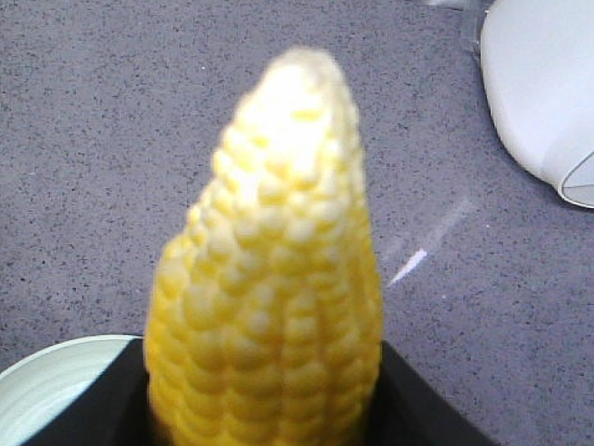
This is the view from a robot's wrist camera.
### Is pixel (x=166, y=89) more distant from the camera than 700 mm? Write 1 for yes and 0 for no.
0

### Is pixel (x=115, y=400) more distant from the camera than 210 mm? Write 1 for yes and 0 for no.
0

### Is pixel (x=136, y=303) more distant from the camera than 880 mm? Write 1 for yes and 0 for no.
0

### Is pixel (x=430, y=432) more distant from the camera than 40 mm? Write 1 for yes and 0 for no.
1

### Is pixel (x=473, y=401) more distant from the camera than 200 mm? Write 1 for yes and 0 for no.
1

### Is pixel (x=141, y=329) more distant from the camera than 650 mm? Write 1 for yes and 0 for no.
0

